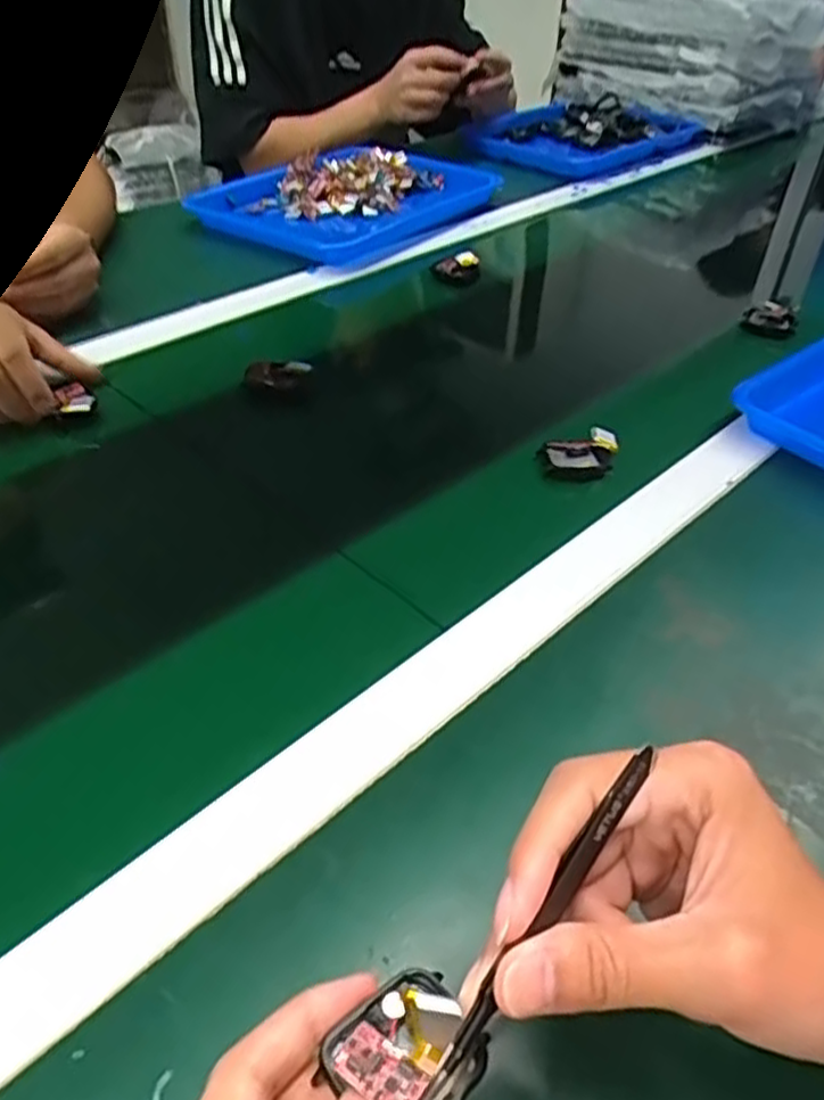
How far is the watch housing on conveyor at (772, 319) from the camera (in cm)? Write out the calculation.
Edges: (741, 320), (797, 320)
Real size ≈ 5.4 cm
Size in pixels = 797 − 741 = 56 px
Focal length ≈ 780 px
Depth = focal length × real size / size in pixels = 780 × 5.4 / 56 = 75.2 cm
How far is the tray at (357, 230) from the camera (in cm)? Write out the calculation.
Edges: (201, 224), (502, 178)
Real size ≈ 36.0 cm
Size in pixels = √((502 − 201)² + (224 − 178)²) = 304 px
Depth = focal length × real size / size in pixels = 780 × 36.0 / 304 = 92.4 cm
